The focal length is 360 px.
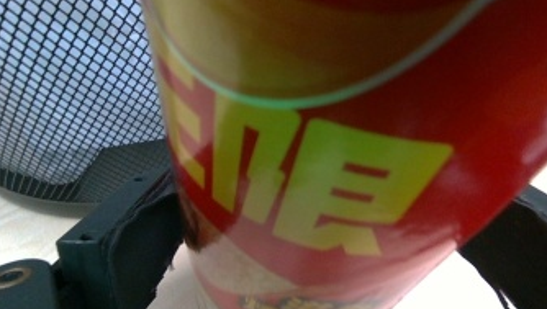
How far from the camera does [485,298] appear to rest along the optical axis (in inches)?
7.05

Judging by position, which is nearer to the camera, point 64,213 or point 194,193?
point 194,193

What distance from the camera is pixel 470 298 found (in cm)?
17.8

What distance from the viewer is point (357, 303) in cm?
7.1

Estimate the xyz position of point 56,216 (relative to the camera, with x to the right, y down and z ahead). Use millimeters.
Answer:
(-116, 33, 194)

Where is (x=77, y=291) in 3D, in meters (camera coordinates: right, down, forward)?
(-0.035, 0.025, 0.064)

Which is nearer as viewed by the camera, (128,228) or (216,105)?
(216,105)

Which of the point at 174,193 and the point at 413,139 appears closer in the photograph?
the point at 413,139

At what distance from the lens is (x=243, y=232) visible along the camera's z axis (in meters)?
0.06

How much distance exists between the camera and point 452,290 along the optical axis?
181 mm

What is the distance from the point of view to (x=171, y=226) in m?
0.09

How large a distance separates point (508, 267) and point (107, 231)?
0.270 ft

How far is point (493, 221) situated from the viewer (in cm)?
7.7

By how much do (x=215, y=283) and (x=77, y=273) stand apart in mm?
28

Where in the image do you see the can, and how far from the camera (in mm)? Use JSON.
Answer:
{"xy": [313, 177], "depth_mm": 47}

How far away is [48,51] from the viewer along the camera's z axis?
134 millimetres

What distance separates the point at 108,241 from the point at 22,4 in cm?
10.1
